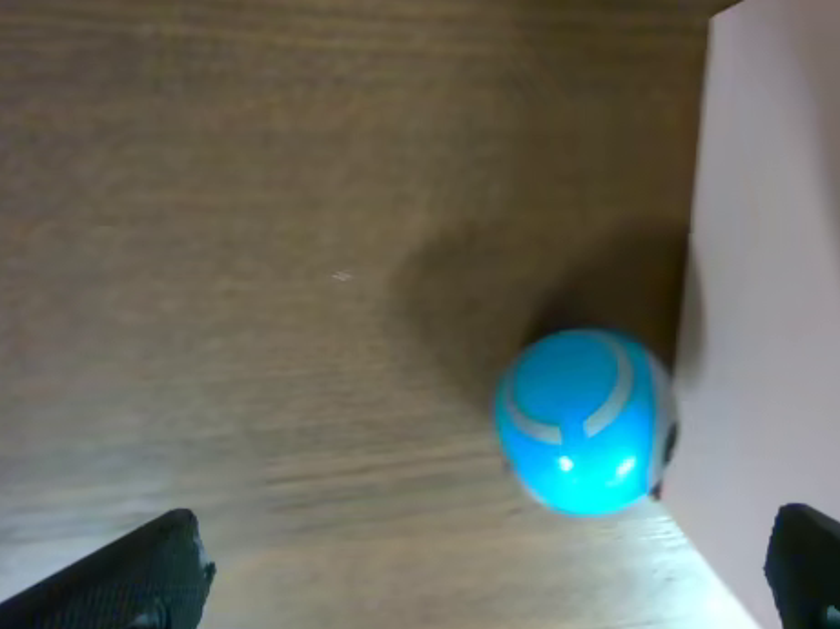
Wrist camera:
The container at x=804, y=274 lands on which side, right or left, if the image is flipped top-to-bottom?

Right

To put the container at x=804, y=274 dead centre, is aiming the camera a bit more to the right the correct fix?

Yes

